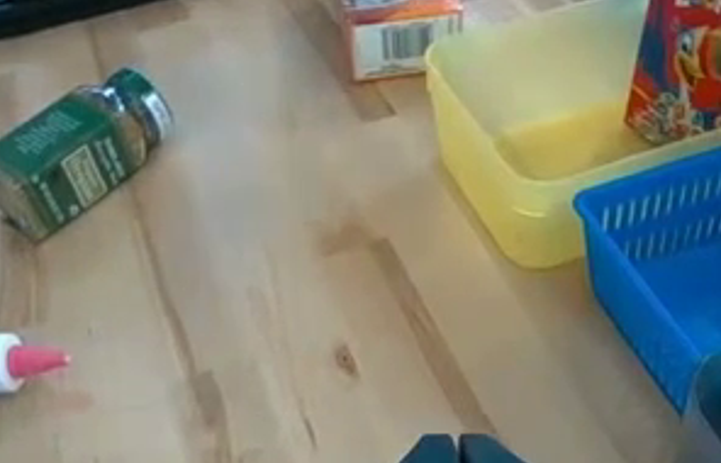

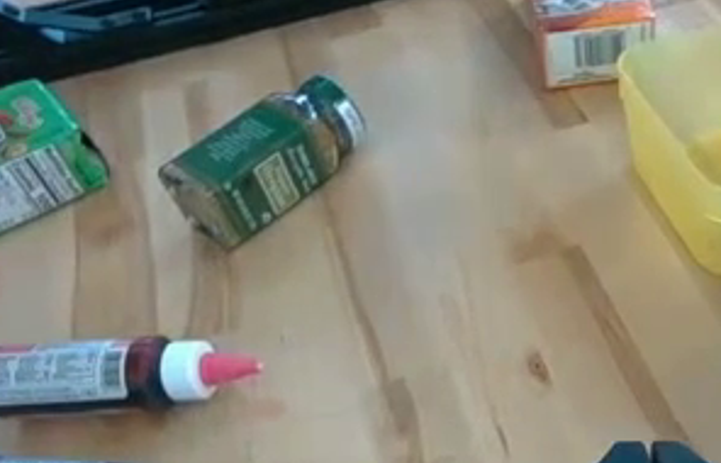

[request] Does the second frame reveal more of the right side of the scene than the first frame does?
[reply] No
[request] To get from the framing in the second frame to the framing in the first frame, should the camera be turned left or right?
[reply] Right
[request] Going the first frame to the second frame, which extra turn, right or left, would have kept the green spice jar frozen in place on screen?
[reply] Right
